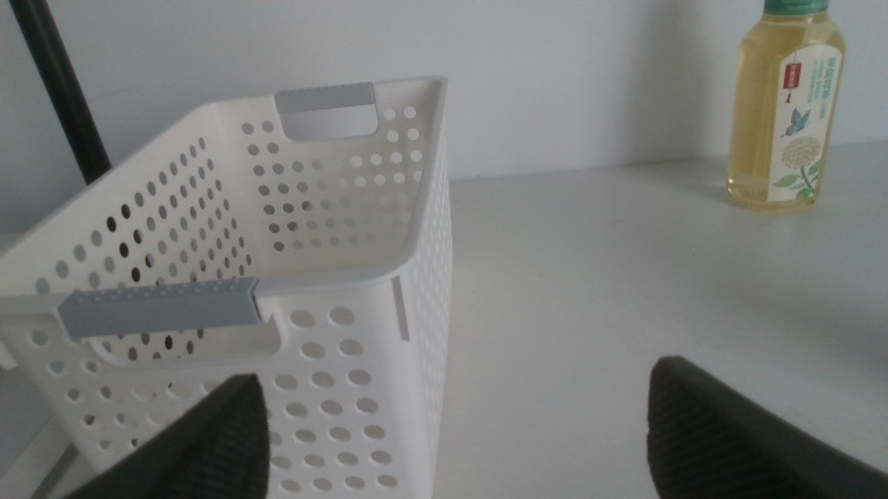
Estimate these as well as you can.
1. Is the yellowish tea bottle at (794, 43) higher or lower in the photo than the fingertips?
Higher
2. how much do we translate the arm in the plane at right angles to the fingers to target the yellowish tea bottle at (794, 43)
0.240 meters right / 0.041 meters up
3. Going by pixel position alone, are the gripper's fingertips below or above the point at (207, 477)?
Above
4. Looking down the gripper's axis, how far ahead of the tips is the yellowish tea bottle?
Around 0.357 meters
